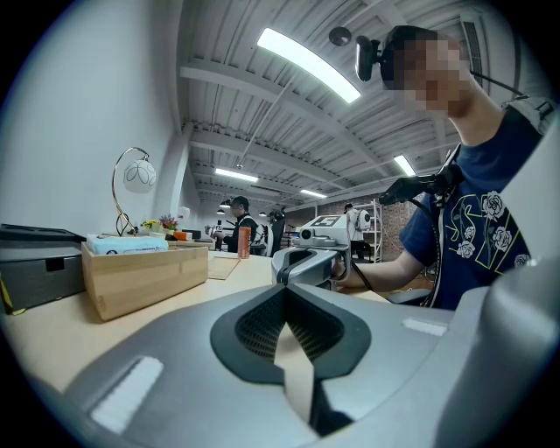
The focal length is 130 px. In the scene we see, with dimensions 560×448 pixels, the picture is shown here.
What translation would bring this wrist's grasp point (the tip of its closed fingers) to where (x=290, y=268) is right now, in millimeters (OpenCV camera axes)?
(2, -2, 32)

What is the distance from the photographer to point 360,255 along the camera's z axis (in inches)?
96.28

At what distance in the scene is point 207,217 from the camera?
4.601 metres

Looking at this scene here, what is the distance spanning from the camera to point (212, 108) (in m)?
1.744

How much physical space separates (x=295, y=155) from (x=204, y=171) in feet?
9.475

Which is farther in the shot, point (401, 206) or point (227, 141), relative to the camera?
point (401, 206)

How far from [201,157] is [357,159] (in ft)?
14.264

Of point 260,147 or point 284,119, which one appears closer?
point 284,119

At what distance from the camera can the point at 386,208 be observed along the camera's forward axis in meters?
3.617

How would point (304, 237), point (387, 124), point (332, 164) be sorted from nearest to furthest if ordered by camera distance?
point (304, 237) < point (387, 124) < point (332, 164)

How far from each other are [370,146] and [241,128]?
292.7 cm

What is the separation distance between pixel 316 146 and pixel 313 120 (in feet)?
3.360

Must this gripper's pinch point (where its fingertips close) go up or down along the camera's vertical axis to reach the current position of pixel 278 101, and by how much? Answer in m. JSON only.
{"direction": "up", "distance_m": 1.829}

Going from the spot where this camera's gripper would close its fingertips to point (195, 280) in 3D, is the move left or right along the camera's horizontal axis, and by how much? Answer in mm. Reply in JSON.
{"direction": "left", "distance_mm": 188}

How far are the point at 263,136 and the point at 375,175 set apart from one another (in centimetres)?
356.4

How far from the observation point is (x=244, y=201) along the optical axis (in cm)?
162.4

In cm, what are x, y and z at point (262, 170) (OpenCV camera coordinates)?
(-60.2, -165.5, 398.8)

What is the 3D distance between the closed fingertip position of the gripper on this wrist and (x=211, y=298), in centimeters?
18.4

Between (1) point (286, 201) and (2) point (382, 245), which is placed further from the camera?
(1) point (286, 201)

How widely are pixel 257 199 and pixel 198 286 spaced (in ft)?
15.854

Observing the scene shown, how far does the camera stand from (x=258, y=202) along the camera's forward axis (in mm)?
4994

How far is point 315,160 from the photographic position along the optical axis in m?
3.431

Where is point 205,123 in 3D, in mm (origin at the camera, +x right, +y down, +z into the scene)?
(-1534, -1998, 2086)

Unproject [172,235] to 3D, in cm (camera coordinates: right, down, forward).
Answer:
(-93.8, 11.6, 95.6)

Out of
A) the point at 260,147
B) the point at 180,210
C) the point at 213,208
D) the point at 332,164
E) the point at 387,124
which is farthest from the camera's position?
the point at 213,208

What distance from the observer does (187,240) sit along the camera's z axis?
1.082 m

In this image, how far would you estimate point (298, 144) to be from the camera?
284.2 centimetres
